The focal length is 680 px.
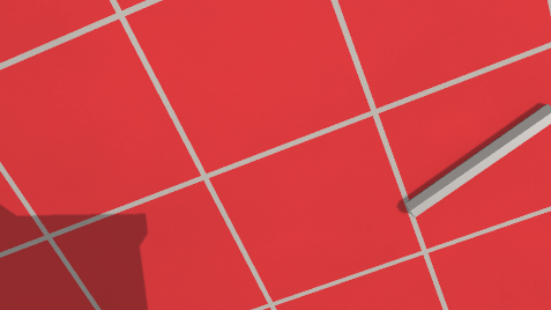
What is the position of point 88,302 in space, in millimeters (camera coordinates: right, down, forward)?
(-53, 42, 190)

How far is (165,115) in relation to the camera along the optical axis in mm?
165

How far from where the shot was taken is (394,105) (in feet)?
0.549

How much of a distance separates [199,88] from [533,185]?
0.299ft

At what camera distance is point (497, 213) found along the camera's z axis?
184 mm

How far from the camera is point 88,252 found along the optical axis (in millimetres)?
182

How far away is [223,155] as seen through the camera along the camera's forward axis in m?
0.171

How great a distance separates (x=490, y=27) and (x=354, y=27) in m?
0.032

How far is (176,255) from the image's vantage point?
184 mm

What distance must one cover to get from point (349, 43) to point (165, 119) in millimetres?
48

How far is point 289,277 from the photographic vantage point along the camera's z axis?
0.190m

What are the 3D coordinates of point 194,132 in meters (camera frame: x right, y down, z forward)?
(-0.020, -0.006, 0.167)

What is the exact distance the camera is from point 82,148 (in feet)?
0.550

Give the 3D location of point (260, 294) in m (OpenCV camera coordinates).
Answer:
(-0.004, 0.040, 0.192)

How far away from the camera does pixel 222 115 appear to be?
0.166 m

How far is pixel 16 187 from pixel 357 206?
0.291 feet
